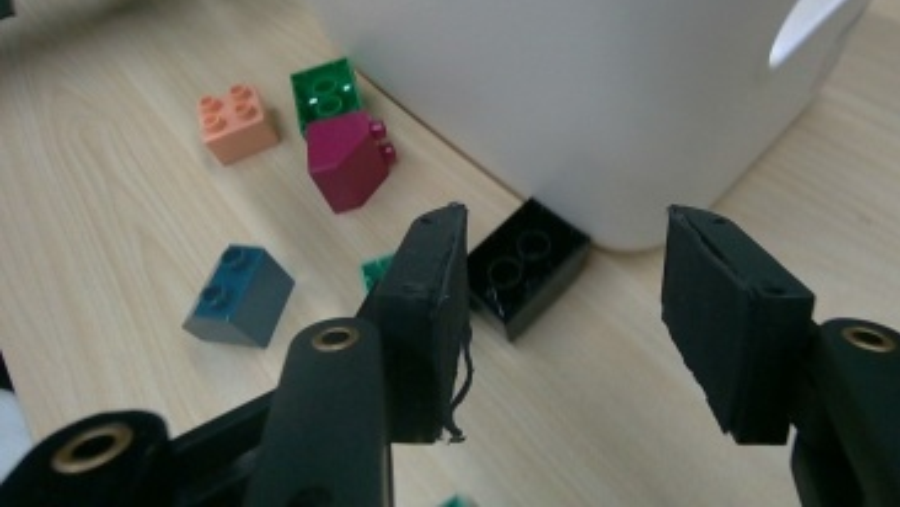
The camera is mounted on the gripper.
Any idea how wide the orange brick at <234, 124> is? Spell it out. three centimetres
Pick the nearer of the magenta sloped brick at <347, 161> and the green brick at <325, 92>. the magenta sloped brick
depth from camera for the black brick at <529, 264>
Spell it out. twenty-one centimetres
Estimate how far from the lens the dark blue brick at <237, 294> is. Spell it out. twenty centimetres
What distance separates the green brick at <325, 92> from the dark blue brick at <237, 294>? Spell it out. twelve centimetres
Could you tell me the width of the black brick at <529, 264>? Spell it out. five centimetres
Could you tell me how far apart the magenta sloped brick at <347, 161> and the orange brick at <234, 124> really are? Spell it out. eight centimetres
